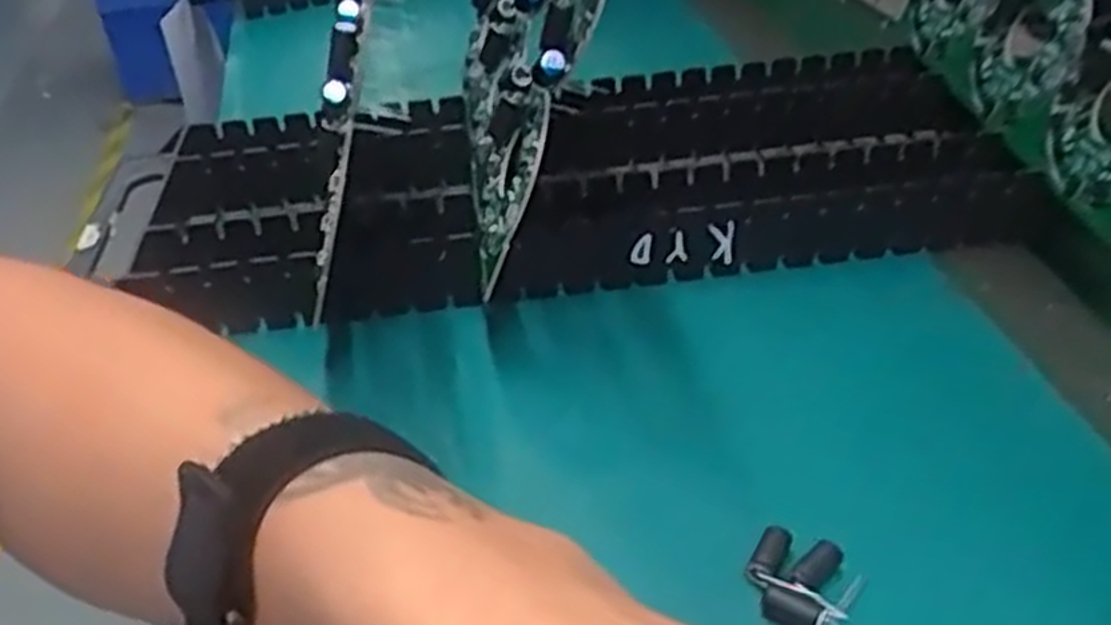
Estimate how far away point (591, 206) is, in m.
0.450
